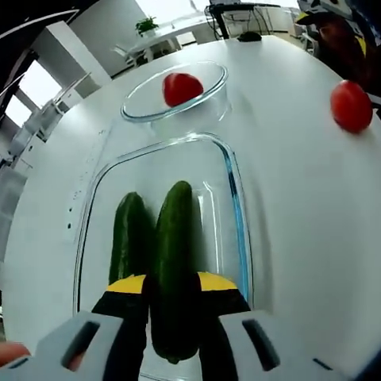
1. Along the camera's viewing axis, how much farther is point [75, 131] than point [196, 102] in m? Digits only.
0.288
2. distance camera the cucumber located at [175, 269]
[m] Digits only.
0.102
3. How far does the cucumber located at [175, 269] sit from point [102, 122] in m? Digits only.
0.430
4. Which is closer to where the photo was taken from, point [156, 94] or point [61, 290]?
point [61, 290]
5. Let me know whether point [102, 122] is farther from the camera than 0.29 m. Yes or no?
Yes.
